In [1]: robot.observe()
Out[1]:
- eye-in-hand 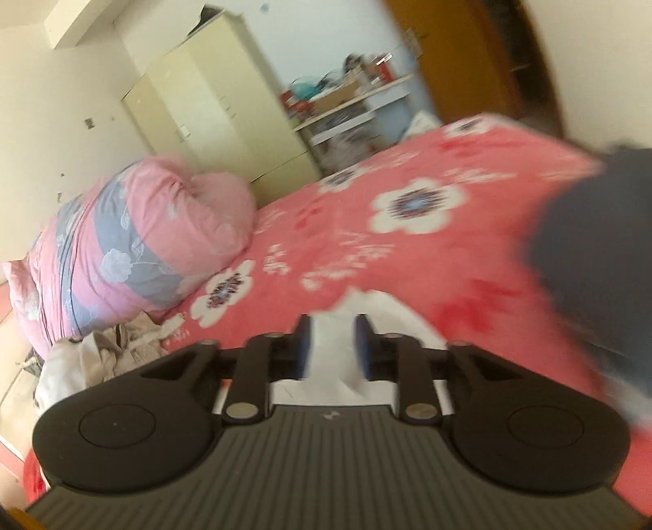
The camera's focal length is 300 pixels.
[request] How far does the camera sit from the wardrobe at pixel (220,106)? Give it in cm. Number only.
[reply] 187
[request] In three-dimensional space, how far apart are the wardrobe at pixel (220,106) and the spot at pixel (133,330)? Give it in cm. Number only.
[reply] 171
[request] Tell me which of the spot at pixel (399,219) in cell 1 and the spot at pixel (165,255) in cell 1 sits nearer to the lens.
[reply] spot at pixel (399,219) in cell 1
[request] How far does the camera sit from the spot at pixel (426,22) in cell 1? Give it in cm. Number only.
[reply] 160
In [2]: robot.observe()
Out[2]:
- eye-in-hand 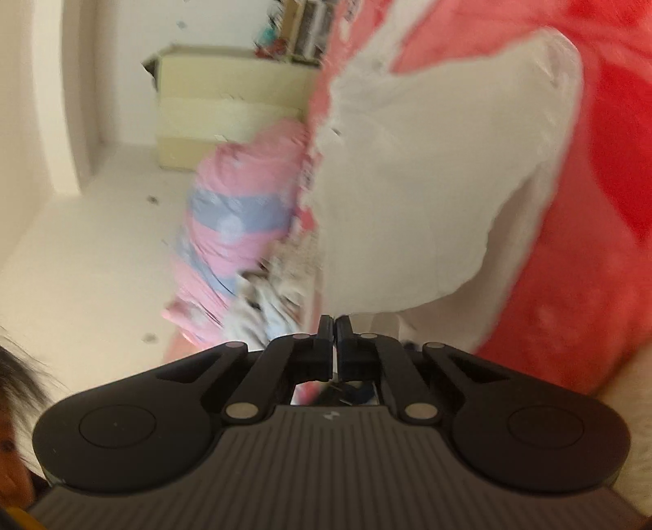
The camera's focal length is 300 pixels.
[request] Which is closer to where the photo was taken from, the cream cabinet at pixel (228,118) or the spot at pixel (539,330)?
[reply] spot at pixel (539,330)
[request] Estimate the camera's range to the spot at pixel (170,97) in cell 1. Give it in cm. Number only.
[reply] 181
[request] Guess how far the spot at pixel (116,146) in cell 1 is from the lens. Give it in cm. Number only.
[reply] 164
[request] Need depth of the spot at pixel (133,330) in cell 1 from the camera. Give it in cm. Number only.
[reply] 70
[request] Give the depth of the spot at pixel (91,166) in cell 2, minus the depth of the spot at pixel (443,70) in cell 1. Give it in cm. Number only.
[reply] 44
